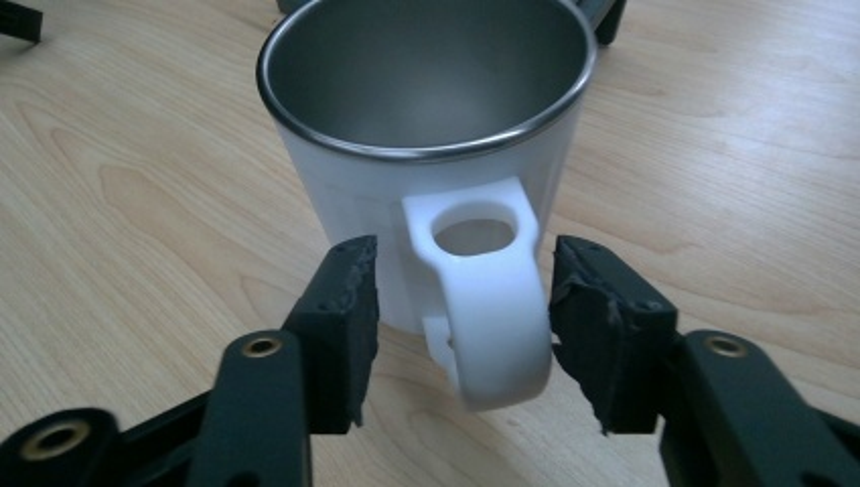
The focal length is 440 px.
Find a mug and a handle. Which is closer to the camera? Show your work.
Mug: pixel (422, 90), depth ≈ 14.8 cm
Handle: pixel (487, 333), depth ≈ 8.7 cm
Compare the depths: 8.7 < 14.8
Answer: handle
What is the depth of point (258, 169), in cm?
23.7
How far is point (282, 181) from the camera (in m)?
0.230
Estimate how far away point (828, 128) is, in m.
0.226
